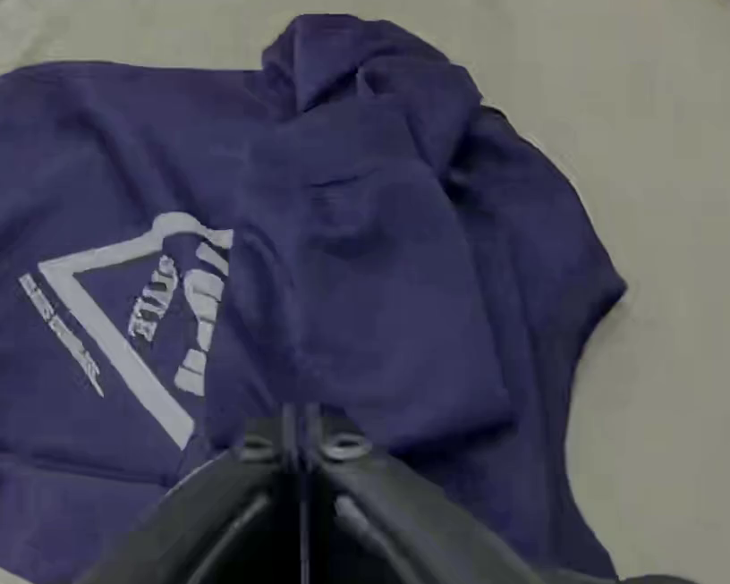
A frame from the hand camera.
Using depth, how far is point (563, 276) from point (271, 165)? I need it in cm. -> 17 cm
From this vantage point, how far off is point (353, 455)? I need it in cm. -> 9 cm
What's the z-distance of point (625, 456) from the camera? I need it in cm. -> 23 cm
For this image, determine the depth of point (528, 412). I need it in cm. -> 22 cm
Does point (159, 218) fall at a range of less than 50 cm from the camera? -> Yes
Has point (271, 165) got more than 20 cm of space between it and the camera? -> Yes
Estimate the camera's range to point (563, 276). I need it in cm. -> 25 cm
